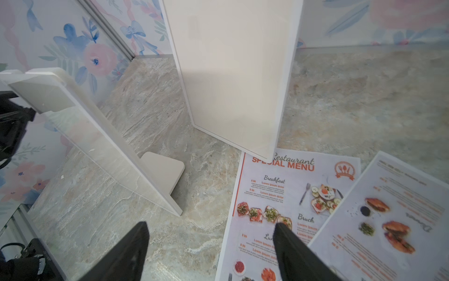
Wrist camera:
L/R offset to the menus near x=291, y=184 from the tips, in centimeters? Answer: Right: 14.5 centimeters
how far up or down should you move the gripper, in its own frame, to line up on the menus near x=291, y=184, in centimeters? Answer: Down: 11.7 centimeters
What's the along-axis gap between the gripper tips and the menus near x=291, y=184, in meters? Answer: 0.174 meters
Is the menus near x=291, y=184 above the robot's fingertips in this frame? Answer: Yes
